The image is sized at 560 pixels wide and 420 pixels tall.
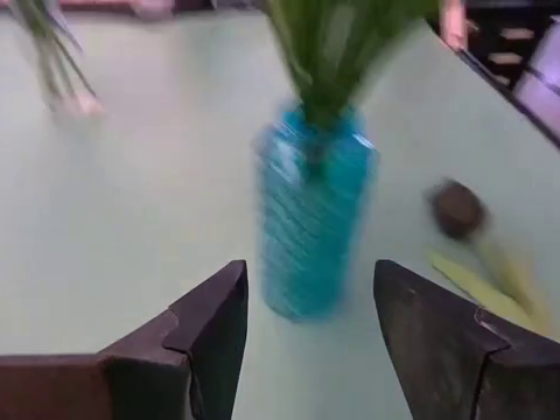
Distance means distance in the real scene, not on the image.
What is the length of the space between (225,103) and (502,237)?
0.968ft

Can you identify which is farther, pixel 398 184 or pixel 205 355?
pixel 398 184

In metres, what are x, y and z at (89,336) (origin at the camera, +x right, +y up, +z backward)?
(-0.116, -0.077, -0.227)

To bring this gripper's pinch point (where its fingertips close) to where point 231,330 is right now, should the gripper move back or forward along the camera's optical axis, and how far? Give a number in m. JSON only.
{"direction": "back", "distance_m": 0.028}

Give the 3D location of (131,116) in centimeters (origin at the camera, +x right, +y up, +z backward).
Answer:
(-15.5, 9.8, -39.1)

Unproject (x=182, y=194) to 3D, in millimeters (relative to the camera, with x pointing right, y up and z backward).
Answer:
(-81, 13, -315)

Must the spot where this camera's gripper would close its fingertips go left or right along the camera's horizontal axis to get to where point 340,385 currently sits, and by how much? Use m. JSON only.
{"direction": "right", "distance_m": 0.025}

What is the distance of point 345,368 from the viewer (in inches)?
8.62

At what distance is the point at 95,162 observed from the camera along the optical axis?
1.111ft

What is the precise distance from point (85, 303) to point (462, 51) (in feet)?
1.783

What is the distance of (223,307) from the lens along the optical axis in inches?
2.94

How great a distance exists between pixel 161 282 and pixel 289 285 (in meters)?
0.097

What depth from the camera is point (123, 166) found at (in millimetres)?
337

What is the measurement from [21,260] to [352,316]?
233 millimetres

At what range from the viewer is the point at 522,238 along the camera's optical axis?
0.292 metres

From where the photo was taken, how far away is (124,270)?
26.1 cm

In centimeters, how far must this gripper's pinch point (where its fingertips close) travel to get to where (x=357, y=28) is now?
7.8

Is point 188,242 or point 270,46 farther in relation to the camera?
point 270,46

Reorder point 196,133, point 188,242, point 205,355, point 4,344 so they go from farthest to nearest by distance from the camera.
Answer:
point 196,133 → point 188,242 → point 4,344 → point 205,355

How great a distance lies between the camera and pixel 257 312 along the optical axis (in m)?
0.243

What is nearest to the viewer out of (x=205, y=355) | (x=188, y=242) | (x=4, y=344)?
(x=205, y=355)

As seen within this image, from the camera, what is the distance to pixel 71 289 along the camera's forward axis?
9.80 inches

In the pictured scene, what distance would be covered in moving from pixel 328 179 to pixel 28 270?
22.5 centimetres

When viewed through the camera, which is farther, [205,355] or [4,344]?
[4,344]

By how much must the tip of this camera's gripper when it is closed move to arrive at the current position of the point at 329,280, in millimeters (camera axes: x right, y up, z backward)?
(19, -19, -102)

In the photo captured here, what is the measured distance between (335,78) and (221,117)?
282 mm

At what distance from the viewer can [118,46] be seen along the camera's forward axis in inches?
19.55
